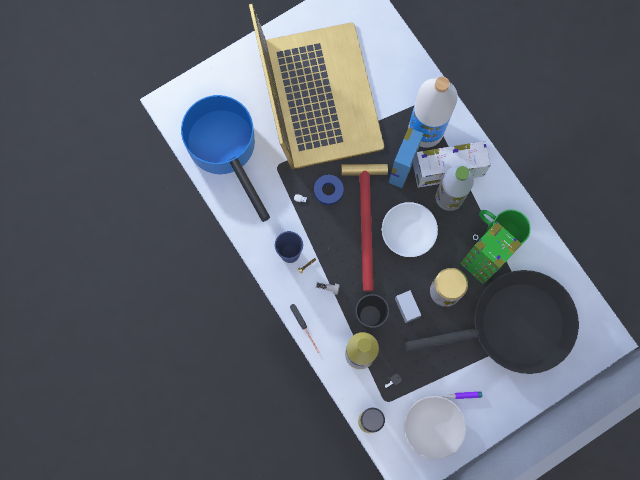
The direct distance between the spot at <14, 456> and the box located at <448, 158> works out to 1.57 meters.
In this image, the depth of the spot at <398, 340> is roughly 2.23 meters.
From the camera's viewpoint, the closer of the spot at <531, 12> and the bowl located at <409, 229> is the bowl located at <409, 229>.
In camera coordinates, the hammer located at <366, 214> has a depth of 2.27 meters.
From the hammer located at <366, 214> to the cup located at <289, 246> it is 0.20 meters.
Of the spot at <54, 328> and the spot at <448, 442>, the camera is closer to the spot at <448, 442>.
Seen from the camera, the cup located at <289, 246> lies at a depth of 2.27 meters.
